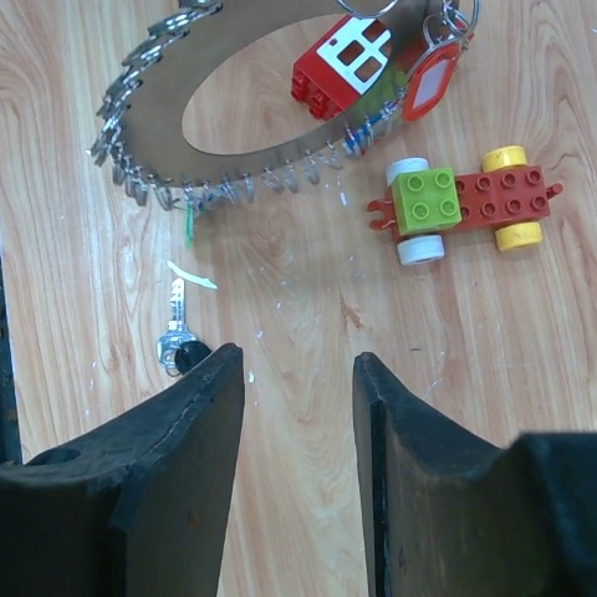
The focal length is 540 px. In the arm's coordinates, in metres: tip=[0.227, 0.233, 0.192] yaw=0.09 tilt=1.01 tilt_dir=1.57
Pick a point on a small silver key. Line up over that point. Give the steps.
Small silver key: pixel (178, 335)
Spot straight below the gripper: (271, 362)
Error right in the image ~ -0.056 m
Error up in the image ~ 0.016 m
Image right, in the arm's axes = (cos(yaw), sin(yaw)) = (cos(0.09), sin(0.09)) = (0.996, 0.090)
Image up, in the arm's axes = (-sin(yaw), cos(yaw)) = (-0.090, 0.996)
Move = error right * image right + error up * image up = -0.056 * (0.996, 0.090) + 0.016 * (-0.090, 0.996) = (-0.057, 0.011) m
Target = tip + move = (0.227, 0.233) + (-0.057, 0.011) = (0.170, 0.244) m
Length of the move = sqrt((-0.057)**2 + 0.011**2) = 0.058 m
Already lined up (within 0.02 m)? 0.058 >= 0.02, so no
